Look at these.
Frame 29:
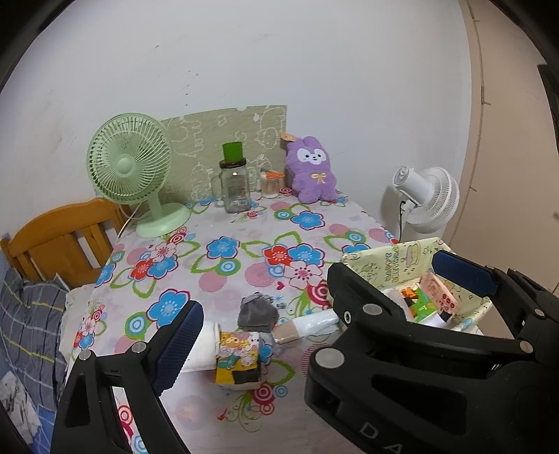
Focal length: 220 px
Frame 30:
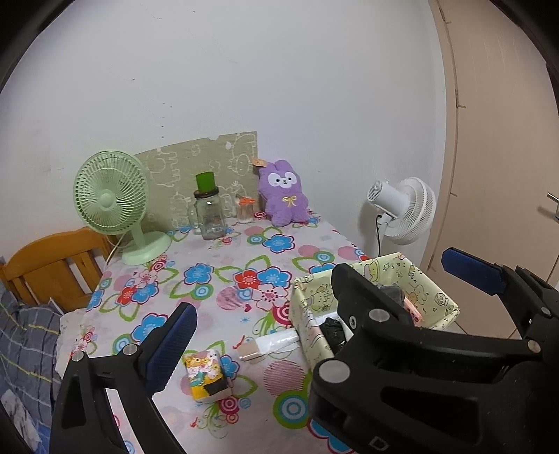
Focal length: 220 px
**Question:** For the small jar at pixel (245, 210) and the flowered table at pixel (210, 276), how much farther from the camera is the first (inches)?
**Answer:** 7.9

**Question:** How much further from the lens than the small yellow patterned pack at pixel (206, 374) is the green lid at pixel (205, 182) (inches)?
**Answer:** 11.6

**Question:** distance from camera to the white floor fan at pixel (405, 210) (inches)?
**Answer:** 28.7

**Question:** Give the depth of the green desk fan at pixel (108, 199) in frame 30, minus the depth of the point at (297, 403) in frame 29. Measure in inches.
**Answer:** 6.4

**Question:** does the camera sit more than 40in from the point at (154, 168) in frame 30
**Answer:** nope

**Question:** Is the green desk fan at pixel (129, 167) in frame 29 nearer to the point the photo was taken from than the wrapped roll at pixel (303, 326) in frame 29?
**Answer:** nope

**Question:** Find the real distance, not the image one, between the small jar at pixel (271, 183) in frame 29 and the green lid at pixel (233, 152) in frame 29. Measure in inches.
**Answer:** 6.3

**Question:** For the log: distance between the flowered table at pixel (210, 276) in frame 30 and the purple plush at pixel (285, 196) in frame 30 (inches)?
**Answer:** 12.7

